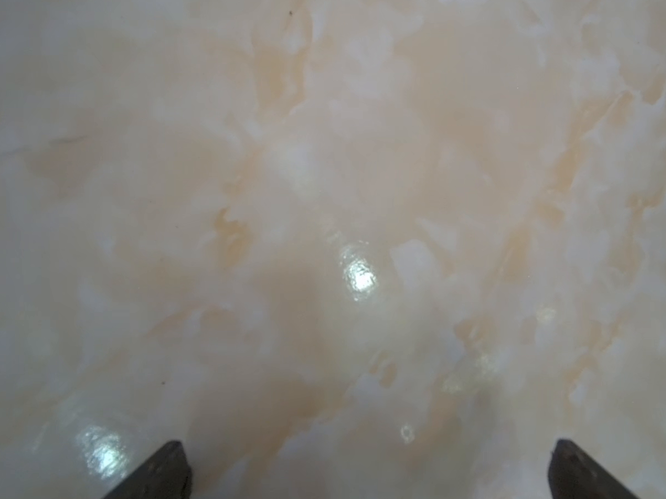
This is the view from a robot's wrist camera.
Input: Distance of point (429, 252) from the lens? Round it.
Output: 11 cm
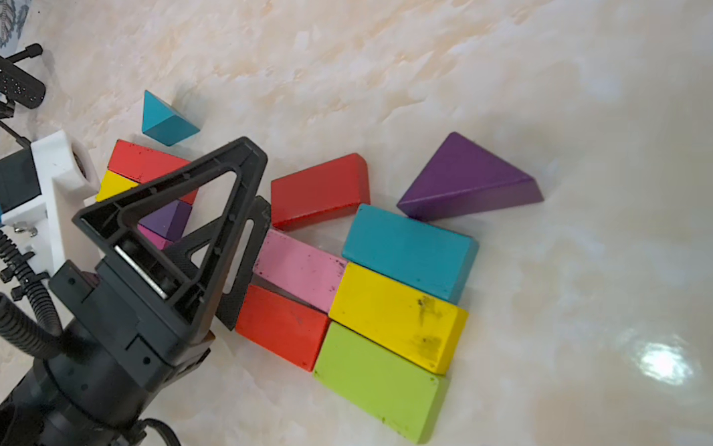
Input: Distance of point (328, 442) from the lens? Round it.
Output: 24 cm
